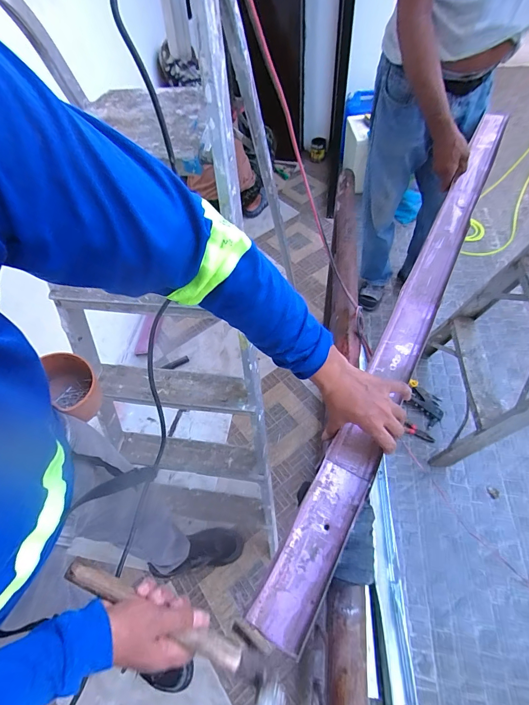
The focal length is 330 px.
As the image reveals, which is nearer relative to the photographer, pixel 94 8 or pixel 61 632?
pixel 61 632

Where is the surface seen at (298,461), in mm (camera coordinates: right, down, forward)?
(131, 425, 1302)

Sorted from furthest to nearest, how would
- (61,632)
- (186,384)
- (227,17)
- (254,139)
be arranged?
(186,384) → (254,139) → (227,17) → (61,632)

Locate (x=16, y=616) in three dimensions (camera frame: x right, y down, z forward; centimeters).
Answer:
(-32.1, 34.3, 43.4)

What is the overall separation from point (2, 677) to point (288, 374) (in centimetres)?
130.1

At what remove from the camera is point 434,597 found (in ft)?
3.409

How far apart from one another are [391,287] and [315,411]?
2.866ft

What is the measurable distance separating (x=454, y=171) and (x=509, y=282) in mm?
399

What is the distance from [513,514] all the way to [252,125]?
1.406 meters

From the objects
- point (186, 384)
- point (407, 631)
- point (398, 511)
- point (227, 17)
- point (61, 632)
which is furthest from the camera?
point (398, 511)

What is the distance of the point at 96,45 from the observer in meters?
1.127

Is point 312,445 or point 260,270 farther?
point 312,445

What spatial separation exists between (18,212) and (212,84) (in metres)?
0.335

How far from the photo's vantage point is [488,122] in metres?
1.089

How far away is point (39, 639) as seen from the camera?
31.5 centimetres

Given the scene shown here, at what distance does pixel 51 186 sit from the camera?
7.61 inches

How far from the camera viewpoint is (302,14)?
1.900 m

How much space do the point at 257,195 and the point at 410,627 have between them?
2.330 meters

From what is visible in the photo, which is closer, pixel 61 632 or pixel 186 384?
pixel 61 632

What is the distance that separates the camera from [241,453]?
879 millimetres

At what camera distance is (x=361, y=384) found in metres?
0.466

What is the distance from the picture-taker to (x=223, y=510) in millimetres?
1026

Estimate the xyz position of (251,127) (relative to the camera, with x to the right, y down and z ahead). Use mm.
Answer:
(-25, -418, 620)
